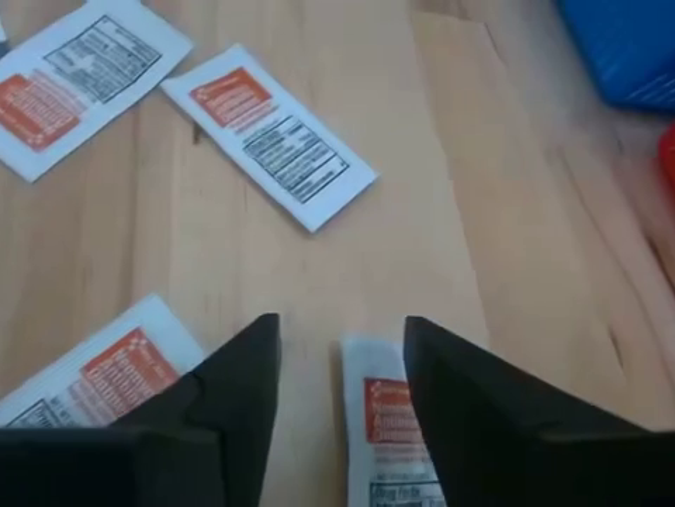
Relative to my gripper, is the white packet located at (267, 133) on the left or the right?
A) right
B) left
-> B
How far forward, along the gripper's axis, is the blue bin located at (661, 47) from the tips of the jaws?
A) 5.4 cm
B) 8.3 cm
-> B
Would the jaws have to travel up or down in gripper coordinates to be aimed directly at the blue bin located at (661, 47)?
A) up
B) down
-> A
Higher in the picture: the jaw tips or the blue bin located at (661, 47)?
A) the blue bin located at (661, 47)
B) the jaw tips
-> A
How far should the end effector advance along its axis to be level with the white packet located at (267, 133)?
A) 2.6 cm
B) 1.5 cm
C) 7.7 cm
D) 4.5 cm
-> D
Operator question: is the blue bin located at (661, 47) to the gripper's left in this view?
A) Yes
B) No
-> B
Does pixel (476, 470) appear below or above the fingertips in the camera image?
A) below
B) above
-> A
